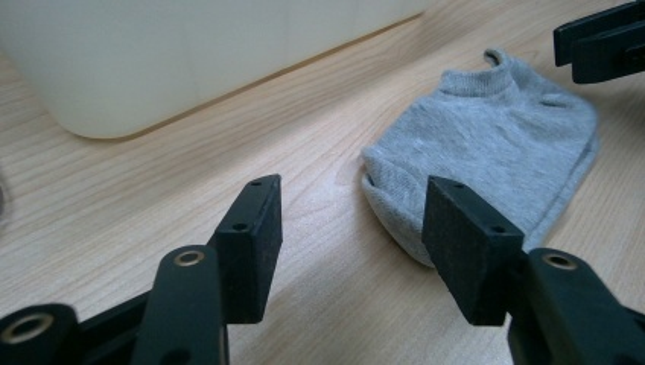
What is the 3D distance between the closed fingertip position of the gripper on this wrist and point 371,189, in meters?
0.024

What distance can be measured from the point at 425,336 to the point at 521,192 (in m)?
0.072

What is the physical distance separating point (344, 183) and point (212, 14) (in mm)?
93

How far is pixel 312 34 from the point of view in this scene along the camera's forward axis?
0.194 metres

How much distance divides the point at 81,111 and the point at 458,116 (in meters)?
0.169

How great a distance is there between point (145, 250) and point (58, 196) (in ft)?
0.151

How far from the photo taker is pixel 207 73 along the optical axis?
0.160 metres

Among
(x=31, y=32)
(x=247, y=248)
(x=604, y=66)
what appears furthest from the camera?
(x=604, y=66)

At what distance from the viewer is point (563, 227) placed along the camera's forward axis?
5.85 inches

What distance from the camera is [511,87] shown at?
184 millimetres

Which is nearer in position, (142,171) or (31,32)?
(31,32)

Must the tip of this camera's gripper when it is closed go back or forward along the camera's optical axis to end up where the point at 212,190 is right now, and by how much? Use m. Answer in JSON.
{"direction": "forward", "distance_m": 0.028}

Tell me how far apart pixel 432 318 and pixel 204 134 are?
5.08 inches

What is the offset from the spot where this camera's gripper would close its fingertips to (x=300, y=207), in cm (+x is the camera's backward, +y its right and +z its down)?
(-2.7, -1.9, 0.3)

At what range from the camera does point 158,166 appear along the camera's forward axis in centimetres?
14.7

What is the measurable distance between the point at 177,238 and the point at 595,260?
0.567ft

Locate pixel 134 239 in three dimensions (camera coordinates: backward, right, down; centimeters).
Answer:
(-12.4, -7.1, 2.1)

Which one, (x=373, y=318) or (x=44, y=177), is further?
(x=44, y=177)

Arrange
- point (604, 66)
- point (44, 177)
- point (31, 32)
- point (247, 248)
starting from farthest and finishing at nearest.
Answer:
point (604, 66) → point (44, 177) → point (31, 32) → point (247, 248)

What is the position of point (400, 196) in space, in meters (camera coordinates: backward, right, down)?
(-0.129, 0.030, 0.005)

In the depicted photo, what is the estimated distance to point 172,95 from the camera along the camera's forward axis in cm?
15.3

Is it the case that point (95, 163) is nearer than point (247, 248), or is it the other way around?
point (247, 248)

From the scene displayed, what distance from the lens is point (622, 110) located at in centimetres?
21.8

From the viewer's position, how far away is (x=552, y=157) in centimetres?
16.2

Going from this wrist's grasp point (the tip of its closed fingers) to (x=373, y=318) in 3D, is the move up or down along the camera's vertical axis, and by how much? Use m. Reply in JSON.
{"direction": "down", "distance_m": 0.040}

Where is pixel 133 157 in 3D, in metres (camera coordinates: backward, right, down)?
(-0.149, -0.086, -0.012)

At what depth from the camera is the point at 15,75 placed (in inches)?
6.87
